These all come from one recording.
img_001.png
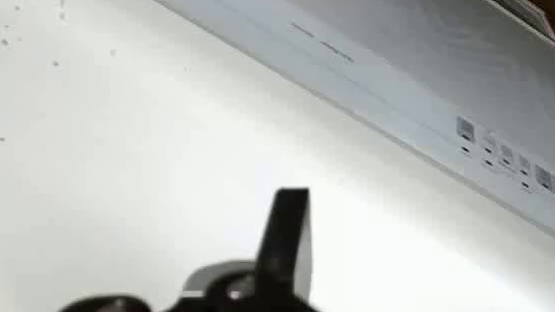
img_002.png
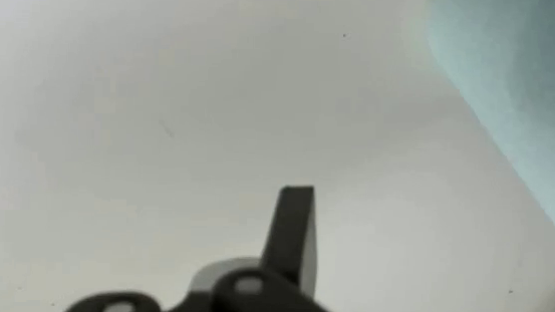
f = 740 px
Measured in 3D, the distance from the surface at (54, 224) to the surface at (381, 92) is 0.127 m.
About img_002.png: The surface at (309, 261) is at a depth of 0.143 m.
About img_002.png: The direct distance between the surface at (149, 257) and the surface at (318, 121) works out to 0.082 m.
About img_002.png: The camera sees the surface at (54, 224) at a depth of 0.274 m.
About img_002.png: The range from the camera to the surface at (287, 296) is 0.115 m.
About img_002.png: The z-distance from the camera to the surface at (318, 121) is 0.277 m.
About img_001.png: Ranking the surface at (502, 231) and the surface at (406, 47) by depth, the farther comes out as the surface at (406, 47).
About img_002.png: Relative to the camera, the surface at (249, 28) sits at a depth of 0.257 m.
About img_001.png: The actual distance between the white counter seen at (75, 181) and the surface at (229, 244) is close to 0.091 m.
